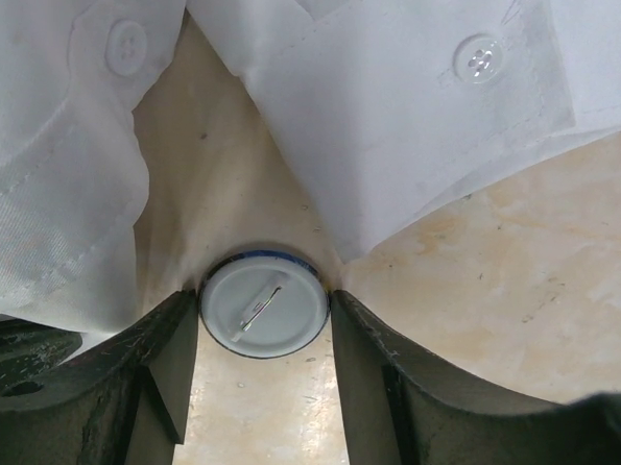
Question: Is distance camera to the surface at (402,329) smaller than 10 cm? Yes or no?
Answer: no

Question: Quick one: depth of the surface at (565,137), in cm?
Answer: ~12.5 cm

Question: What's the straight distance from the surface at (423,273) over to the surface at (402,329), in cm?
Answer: ~2.4 cm

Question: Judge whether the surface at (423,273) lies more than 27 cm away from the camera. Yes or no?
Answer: no

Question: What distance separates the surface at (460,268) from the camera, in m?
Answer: ~0.149 m

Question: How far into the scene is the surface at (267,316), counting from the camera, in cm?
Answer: ~14.8 cm

